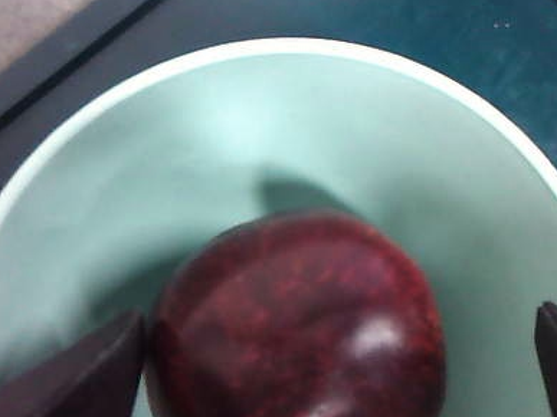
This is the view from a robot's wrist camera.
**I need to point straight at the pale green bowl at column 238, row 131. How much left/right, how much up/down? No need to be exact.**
Left by 2 centimeters, then up by 3 centimeters.

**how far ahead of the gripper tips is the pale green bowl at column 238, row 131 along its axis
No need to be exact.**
Approximately 4 centimeters.

